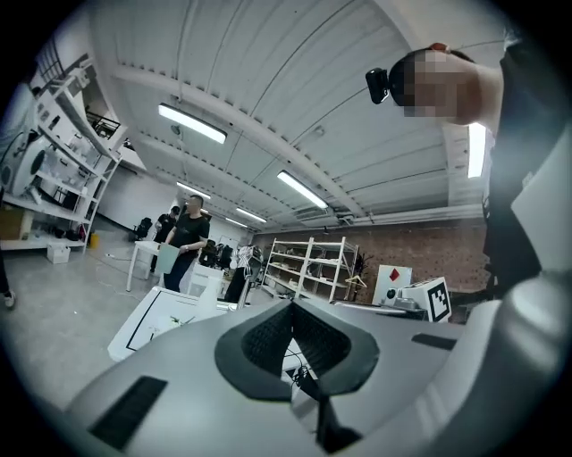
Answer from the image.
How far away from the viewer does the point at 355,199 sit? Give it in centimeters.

Roughly 277.6 cm.

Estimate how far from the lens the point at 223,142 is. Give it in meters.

I'd say 1.649 m.

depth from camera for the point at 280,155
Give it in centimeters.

Estimated at 218.3 cm.

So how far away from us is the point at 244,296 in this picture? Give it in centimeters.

Around 74.8 cm.

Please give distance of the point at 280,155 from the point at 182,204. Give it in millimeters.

Around 5411 mm, point to point.

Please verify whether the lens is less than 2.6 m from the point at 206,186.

No.

